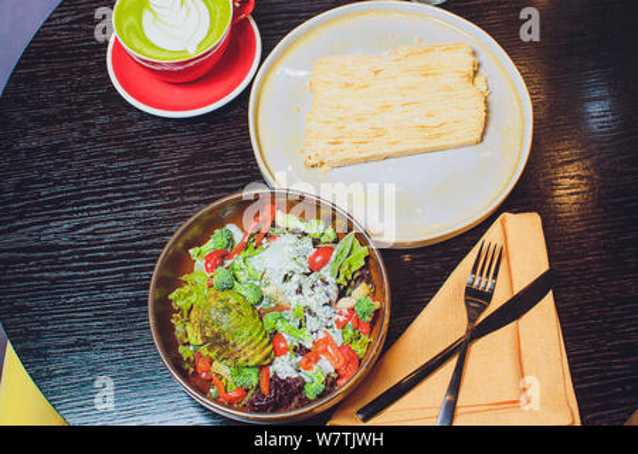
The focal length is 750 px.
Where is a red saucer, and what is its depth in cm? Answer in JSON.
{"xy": [192, 91], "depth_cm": 81.2}
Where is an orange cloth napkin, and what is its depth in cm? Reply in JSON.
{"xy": [492, 361], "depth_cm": 70.6}
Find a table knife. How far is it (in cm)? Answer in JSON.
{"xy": [477, 334], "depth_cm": 71.6}
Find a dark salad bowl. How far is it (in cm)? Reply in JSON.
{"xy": [183, 264], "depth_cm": 72.0}
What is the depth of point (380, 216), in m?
0.759
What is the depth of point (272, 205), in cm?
72.2
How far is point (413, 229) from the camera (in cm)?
75.4
